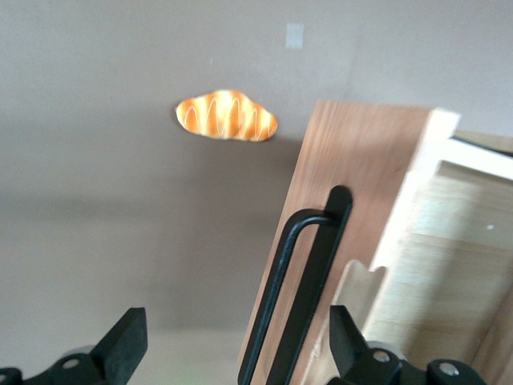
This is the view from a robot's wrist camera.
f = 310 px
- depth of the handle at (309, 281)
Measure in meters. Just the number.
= 0.222
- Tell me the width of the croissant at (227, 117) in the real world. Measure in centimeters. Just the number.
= 6.2
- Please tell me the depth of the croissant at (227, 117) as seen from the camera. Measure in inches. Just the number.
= 15.6
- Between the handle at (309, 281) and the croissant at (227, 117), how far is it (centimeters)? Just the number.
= 25.0
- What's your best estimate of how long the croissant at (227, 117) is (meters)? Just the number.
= 0.132
